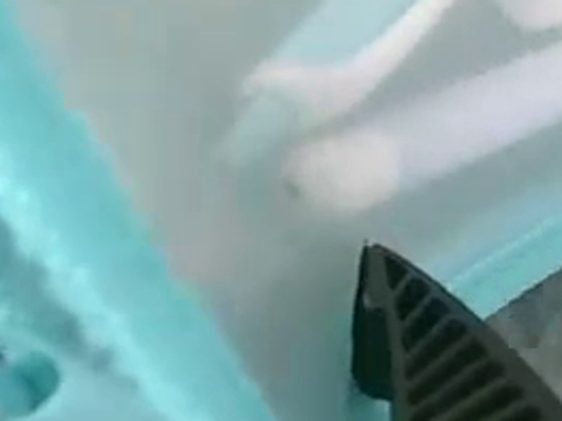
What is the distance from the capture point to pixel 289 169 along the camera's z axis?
163 mm

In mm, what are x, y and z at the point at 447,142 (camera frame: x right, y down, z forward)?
(30, -12, 172)

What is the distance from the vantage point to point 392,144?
0.551 ft

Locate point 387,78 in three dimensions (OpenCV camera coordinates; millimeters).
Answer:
(19, -23, 167)

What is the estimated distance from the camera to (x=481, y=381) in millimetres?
106

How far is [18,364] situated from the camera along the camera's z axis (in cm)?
9.1

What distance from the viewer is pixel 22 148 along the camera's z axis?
8.8 cm

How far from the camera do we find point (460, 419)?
100 mm

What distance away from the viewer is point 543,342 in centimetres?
20.6

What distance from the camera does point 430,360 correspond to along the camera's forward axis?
0.365 feet

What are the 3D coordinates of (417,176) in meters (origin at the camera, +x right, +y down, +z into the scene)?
(0.024, -0.006, 0.170)

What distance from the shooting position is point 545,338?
0.675 ft
